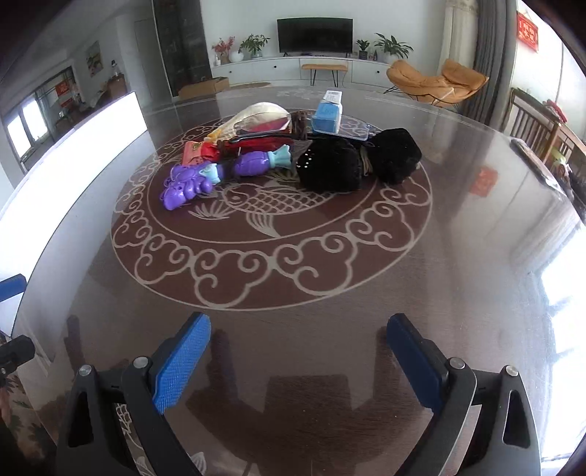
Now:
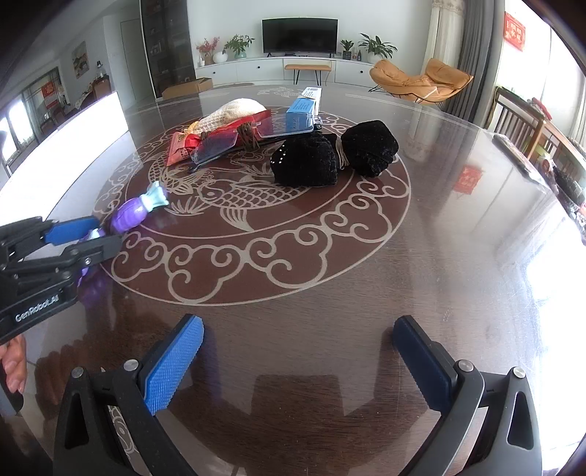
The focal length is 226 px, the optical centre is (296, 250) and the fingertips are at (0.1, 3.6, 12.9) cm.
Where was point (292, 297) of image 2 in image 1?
[319, 304]
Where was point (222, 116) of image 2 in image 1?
[248, 122]
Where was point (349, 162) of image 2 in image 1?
[373, 169]
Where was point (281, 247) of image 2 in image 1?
[307, 254]
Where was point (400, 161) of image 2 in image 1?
[422, 168]
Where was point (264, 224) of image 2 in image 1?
[291, 230]
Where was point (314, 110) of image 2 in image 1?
[338, 116]
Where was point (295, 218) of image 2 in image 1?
[321, 225]
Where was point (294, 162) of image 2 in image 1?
[320, 168]
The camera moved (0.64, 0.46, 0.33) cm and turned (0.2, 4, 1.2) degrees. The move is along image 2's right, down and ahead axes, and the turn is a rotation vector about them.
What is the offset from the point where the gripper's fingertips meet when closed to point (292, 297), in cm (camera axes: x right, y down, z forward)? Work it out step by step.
Same point in image 1: (319, 304)
Lens distortion: small
Corrected for the turn = (319, 304) rotated by (-0.2, -4, -1.2) degrees = (304, 304)
Parallax in x = 304 - 292 = 12 px
Pixels from centre = 304 - 296 = 8 px
Depth = (focal length * move right - pixels from centre * move ahead) / parallax = (226 * 0.64 - 8 * 0.33) / 12 = (144.64 - 2.64) / 12 = 142 / 12 = 11.8 cm
Right of the camera = (x - centre x) * depth / focal length = (292 - 296) * 11.8 / 226 = -0.2 cm
Down from the camera = (y - centre y) * depth / focal length = (297 - 250) * 11.8 / 226 = 2.5 cm
From the fingertips = (right, down, depth) - fingertips = (-0.2, 2.5, 11.8) - (0.1, 3.6, 12.9) = (-0.3, -1.1, -1.1) cm
Is that point where the fingertips would close? maybe
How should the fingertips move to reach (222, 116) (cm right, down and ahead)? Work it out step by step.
Same point in image 1: (248, 122)
Lens distortion: too large to triangulate
Estimated depth ≈ 20.0 cm
Right of the camera ≈ -7.9 cm
Down from the camera ≈ -14.3 cm
From the fingertips = (right, down, depth) - fingertips = (-7.9, -14.3, 20.0) - (0.1, 3.6, 12.9) = (-8.0, -17.9, 7.1) cm
Is that point where the fingertips would close? no
